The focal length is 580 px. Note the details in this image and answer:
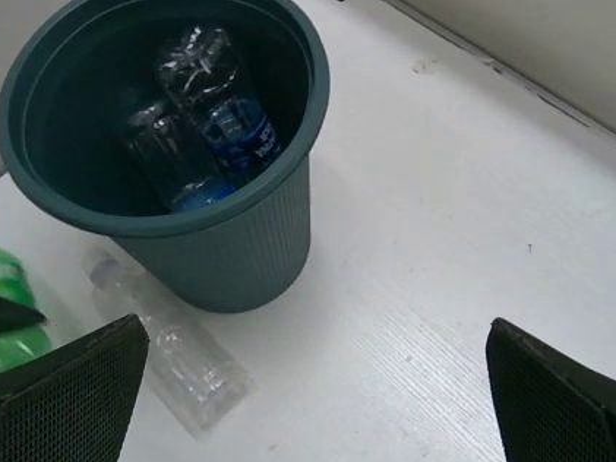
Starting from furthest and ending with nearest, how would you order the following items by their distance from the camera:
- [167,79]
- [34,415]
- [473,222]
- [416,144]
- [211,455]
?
[416,144] → [473,222] → [211,455] → [167,79] → [34,415]

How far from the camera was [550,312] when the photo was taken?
555mm

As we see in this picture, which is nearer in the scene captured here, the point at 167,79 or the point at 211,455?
the point at 167,79

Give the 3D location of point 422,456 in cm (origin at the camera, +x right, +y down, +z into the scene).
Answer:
(10.4, 20.5, 50.4)

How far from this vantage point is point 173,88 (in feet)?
1.546

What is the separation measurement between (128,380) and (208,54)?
1.195 ft

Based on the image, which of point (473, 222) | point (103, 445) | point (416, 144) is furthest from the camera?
point (416, 144)

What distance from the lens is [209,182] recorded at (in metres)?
0.535

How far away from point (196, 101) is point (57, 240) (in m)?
0.272

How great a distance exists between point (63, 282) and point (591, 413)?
0.615 meters

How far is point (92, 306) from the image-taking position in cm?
60.3

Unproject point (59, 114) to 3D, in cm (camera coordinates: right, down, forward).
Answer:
(-19.2, -8.9, 45.7)

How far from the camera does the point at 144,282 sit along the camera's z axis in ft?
1.992

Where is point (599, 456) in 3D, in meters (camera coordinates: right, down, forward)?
(0.044, 0.034, 0.081)

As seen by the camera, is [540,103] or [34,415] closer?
[34,415]

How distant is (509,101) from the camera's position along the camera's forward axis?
2.228ft

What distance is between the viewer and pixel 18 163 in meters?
0.384

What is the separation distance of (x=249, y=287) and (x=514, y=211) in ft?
0.980

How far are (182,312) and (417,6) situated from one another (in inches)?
19.51

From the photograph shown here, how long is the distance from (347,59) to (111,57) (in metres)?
0.330

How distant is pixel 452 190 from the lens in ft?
2.064

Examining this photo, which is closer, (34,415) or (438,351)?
(34,415)

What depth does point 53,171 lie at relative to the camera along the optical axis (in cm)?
43.4
